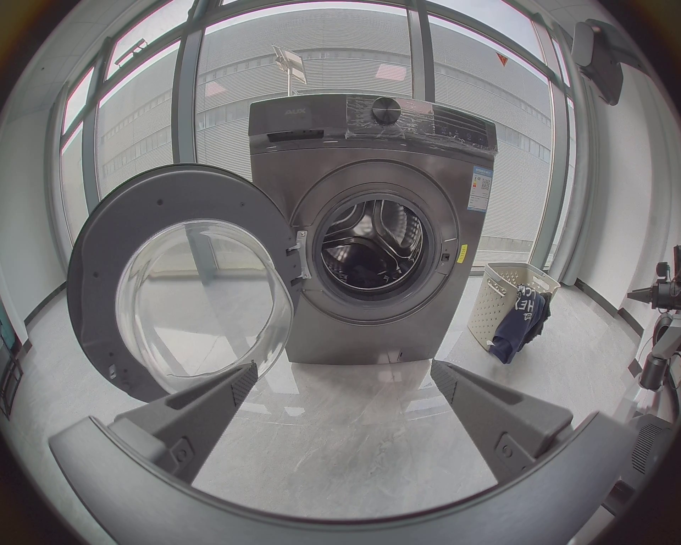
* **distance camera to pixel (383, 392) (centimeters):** 58.1
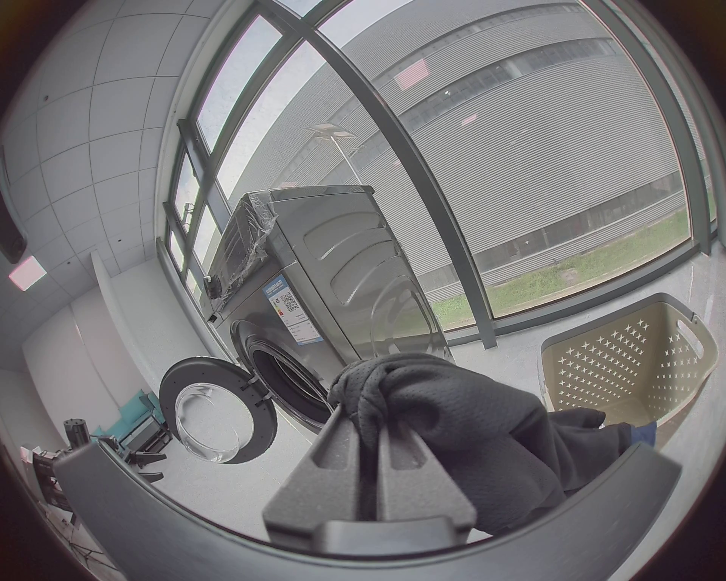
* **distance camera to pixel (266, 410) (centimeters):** 57.1
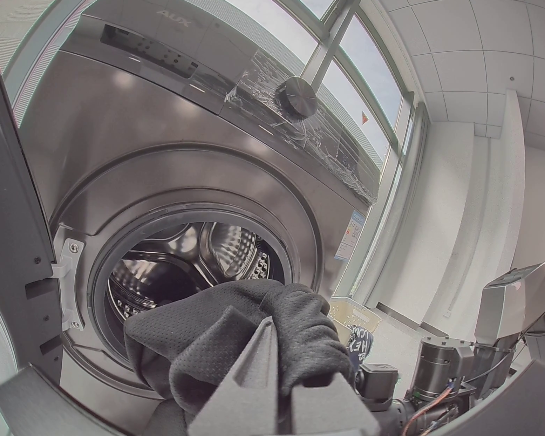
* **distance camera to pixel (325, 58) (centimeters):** 97.4
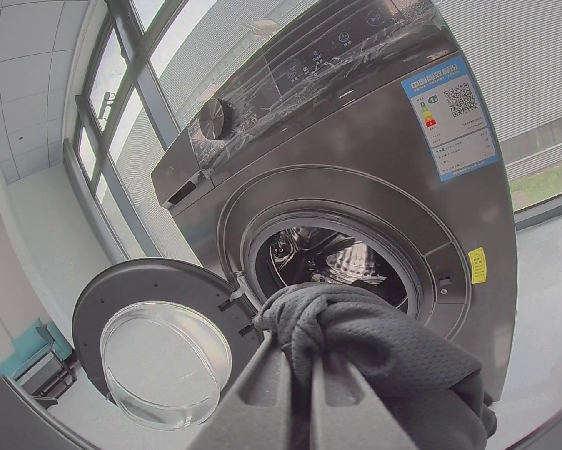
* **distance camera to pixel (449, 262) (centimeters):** 22.7
